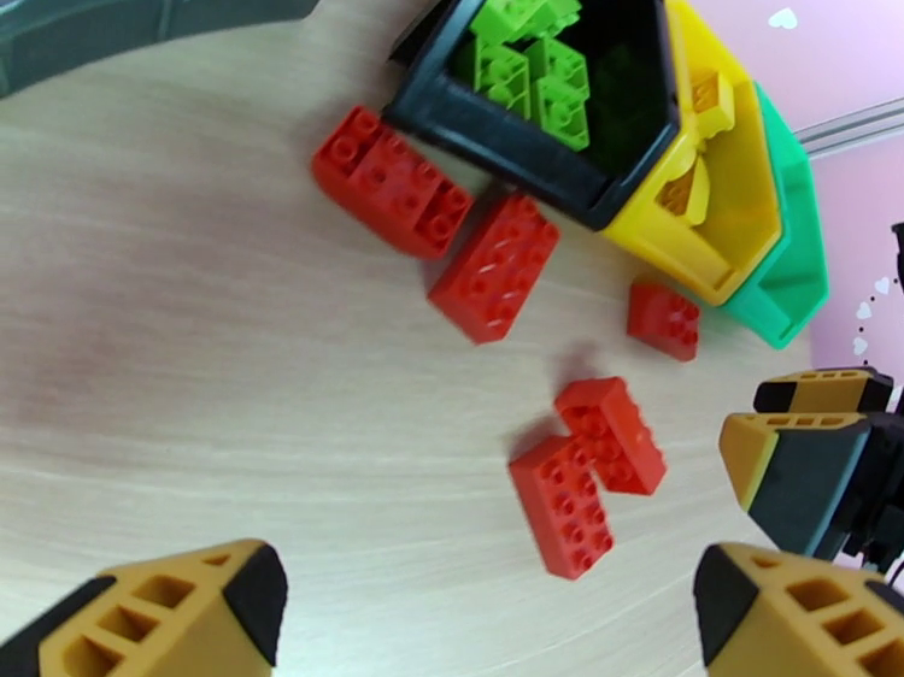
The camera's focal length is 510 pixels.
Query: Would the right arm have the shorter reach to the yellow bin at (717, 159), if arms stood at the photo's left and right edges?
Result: Yes
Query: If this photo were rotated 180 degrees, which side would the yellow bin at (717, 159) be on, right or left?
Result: Left
